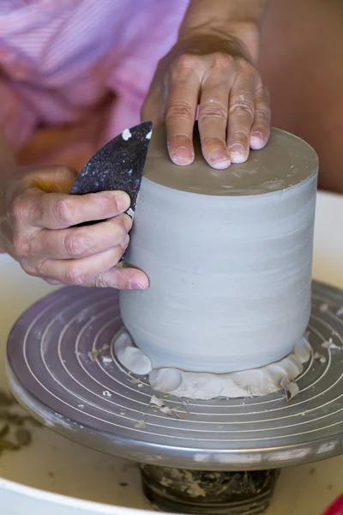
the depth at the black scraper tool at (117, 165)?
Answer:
78.5 centimeters
